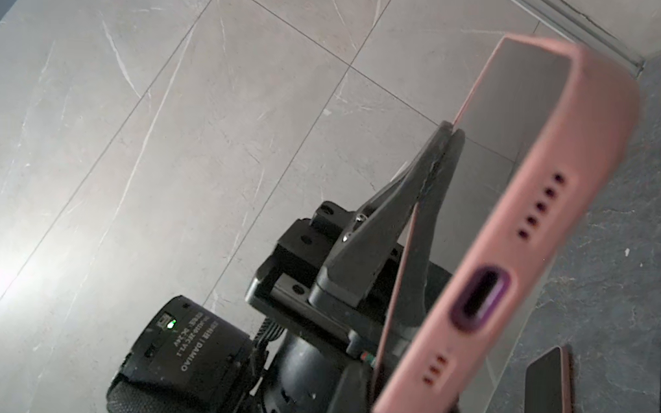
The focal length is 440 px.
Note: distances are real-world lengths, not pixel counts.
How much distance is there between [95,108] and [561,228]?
0.80 m

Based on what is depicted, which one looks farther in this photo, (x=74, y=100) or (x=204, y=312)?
(x=74, y=100)

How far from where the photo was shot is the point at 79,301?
73.3 cm

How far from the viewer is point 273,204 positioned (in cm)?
73.1

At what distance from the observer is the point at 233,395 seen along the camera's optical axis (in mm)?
245

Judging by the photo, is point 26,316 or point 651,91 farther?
point 26,316

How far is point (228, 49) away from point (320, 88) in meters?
0.16

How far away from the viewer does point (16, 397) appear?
0.73 metres

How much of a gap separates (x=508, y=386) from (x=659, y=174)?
0.34m

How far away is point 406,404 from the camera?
0.236 feet

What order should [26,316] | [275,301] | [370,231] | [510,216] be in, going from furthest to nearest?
[26,316] → [275,301] → [370,231] → [510,216]

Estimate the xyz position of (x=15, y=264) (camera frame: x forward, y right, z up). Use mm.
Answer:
(734, -450, -69)

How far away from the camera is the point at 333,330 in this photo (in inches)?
7.89

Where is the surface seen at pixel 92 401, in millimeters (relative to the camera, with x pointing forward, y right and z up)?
(732, -331, -252)

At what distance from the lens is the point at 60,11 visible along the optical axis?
73.6cm

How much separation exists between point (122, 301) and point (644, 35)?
3.042ft

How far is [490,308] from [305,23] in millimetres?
739

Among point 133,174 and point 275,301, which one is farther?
point 133,174

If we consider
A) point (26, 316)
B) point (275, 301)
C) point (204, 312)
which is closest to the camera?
point (275, 301)

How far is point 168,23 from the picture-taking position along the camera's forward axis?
2.408 feet

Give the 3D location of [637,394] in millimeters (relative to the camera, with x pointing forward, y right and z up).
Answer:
(399, 291, -165)

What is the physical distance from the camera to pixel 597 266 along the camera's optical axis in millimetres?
535

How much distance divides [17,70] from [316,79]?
456mm
